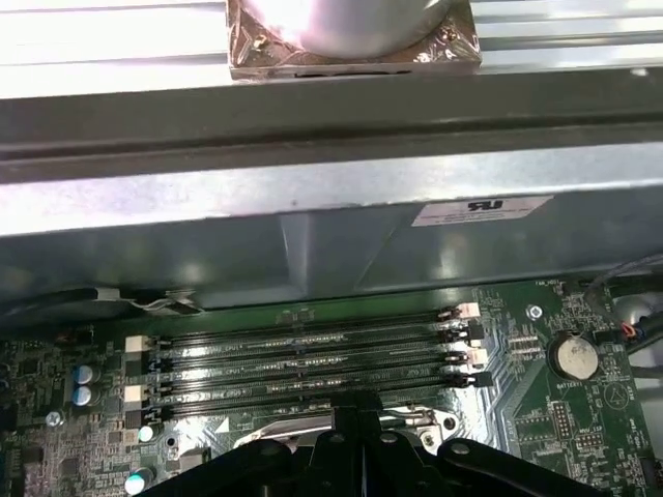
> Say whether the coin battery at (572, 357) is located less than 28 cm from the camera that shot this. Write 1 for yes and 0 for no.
1
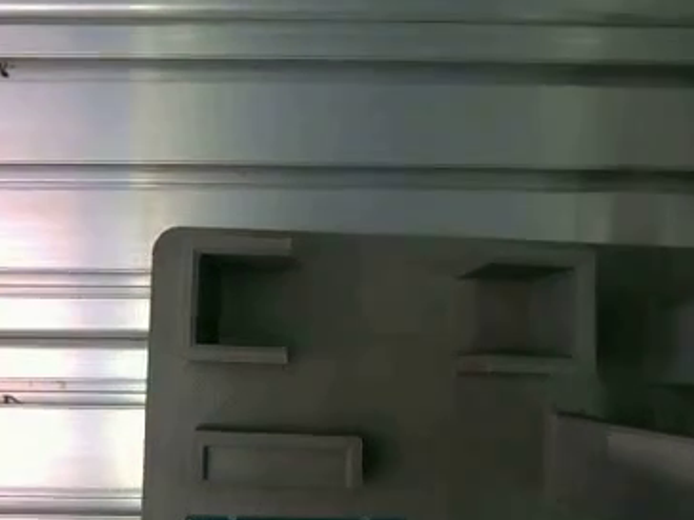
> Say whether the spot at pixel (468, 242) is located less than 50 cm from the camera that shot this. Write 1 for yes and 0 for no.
1
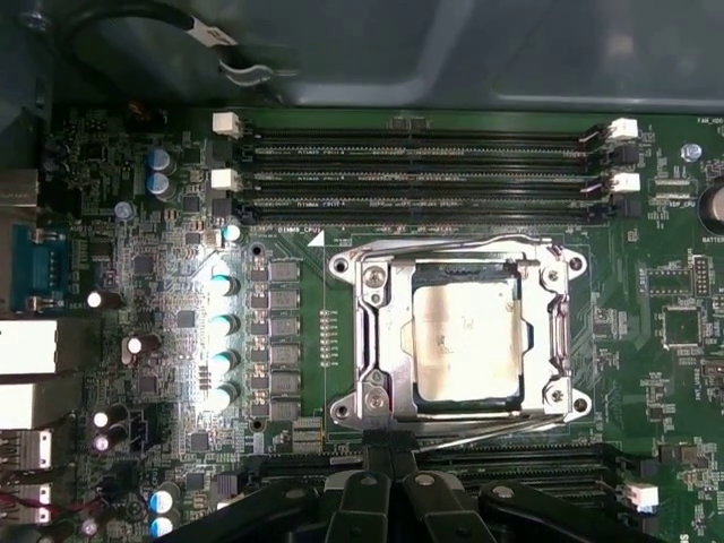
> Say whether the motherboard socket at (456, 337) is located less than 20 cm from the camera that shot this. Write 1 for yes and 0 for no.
1
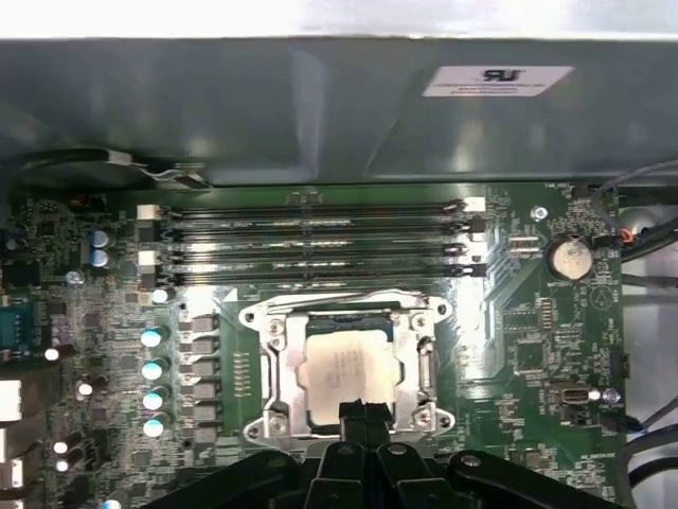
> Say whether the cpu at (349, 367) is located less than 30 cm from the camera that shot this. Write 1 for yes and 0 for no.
1
